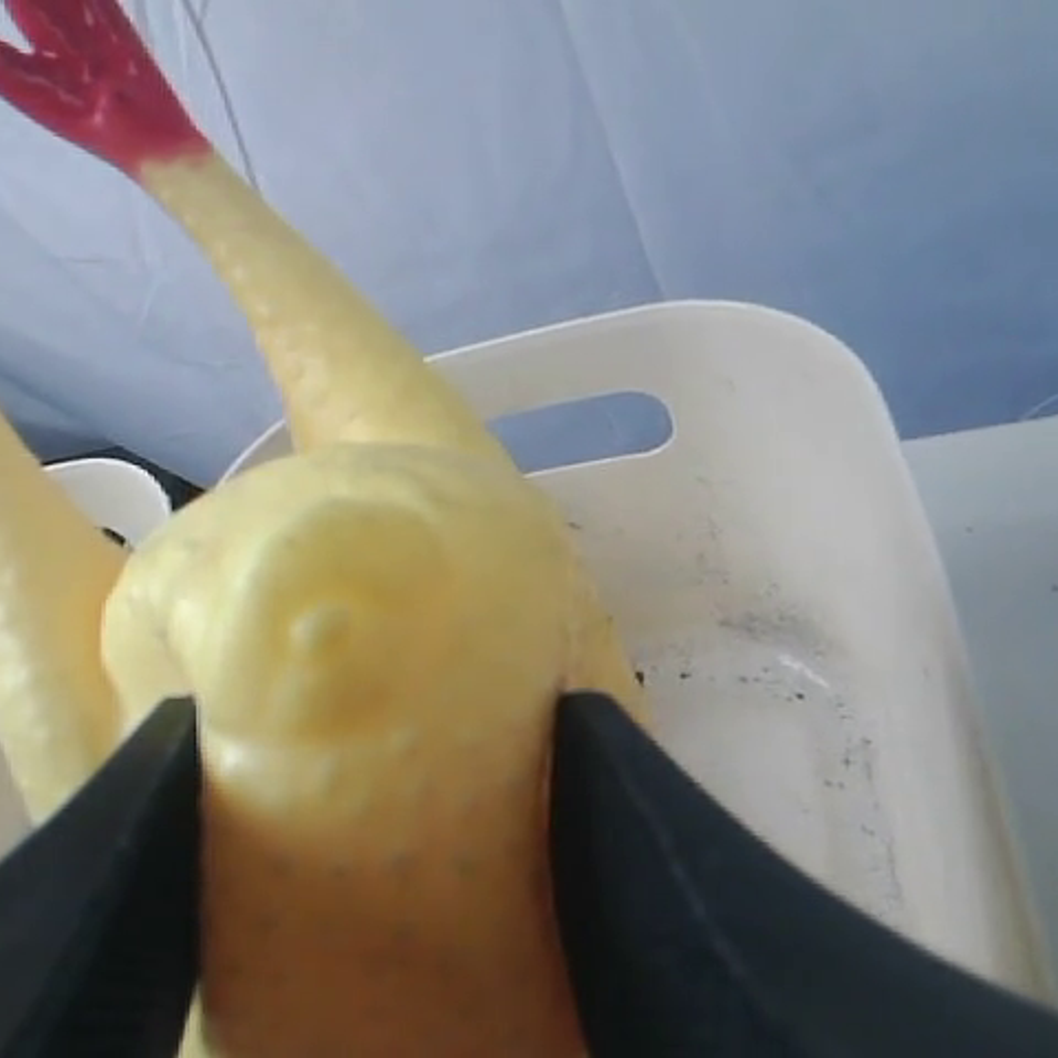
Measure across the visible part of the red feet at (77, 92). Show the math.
True span ≈ 2.2 cm
Edge pixels: (33, 120), (147, 49)
Span in pixels = √((147 − 33)² + (120 − 49)²) = 134 px
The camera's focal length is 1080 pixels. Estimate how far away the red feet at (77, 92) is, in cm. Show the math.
Depth = focal length × true span ÷ span in pixels = 1080 × 2.2 ÷ 134 = 17.7 cm
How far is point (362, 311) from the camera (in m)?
0.17
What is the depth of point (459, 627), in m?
0.10
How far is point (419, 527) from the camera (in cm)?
10.7
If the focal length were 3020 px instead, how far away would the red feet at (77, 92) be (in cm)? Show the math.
Depth = focal length × true span ÷ span in pixels = 3020 × 2.2 ÷ 134 = 49.6 cm
